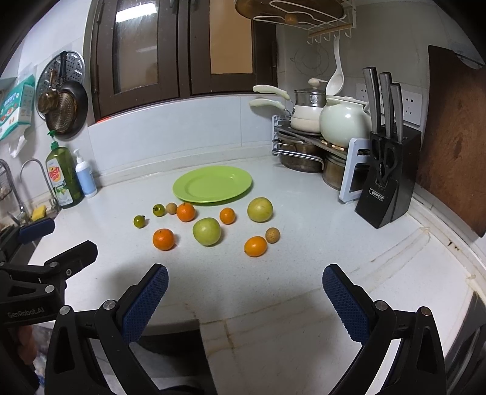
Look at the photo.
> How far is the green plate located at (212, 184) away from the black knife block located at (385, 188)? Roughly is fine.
45 cm
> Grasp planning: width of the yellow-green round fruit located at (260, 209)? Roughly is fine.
5 cm
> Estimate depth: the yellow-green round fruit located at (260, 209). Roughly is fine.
36 cm
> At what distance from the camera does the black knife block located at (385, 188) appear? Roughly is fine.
31 cm
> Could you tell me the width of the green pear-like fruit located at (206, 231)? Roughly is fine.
5 cm
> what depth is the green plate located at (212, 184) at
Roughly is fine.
53 cm
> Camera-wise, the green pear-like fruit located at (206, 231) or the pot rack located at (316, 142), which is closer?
the green pear-like fruit
